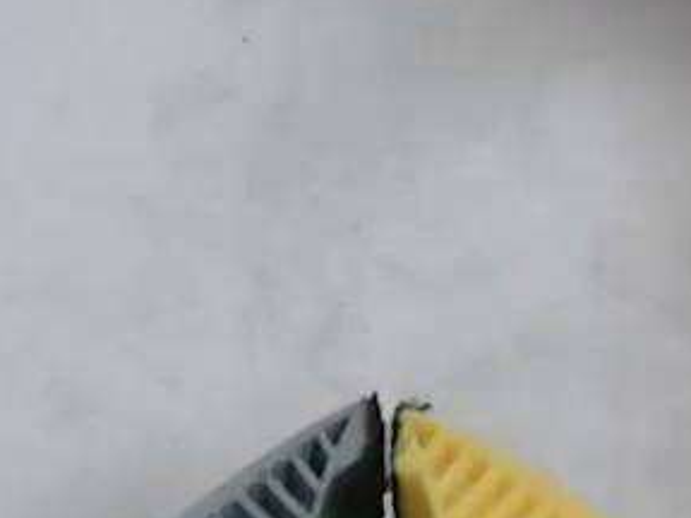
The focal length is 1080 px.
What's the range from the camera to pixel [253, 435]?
19.7 cm
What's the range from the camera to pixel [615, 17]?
22.8 cm
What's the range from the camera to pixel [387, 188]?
21.9 cm
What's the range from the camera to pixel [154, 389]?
20.6 cm
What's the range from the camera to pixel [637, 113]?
21.5 cm
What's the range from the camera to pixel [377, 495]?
13.0 cm
